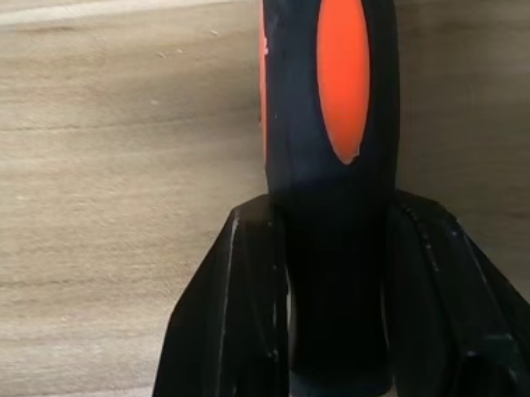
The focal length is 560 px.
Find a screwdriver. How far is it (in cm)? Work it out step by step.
Location: (330, 63)
Edges: (269, 190), (392, 190)
Apparent size = 392 - 269 = 123 px
True size ≈ 2.0 cm
Distance = focal length · true size / apparent size = 560 · 2.0 / 123 = 9.1 cm
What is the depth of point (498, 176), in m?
0.110
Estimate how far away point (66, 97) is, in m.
0.119
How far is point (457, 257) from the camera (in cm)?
7.5
